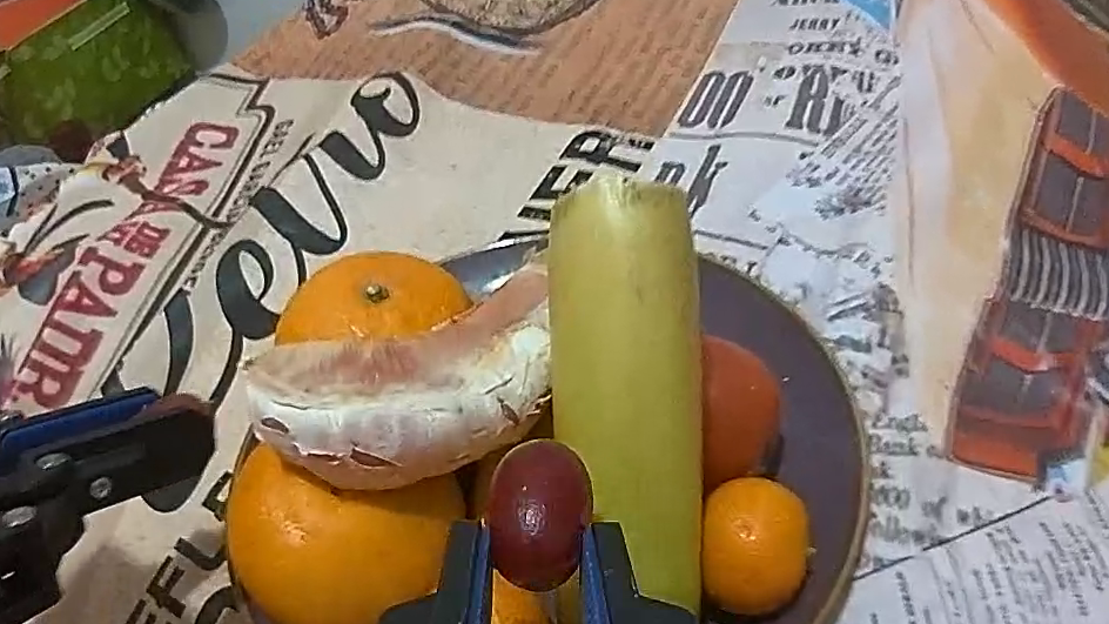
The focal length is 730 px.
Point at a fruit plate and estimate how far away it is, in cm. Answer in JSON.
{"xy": [825, 448], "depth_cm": 19.6}
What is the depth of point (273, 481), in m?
0.172
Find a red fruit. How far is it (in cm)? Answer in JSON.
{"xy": [537, 512], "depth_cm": 11.5}
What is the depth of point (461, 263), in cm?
27.4
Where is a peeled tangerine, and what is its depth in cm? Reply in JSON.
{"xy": [401, 411], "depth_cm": 15.8}
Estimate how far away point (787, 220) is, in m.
0.281
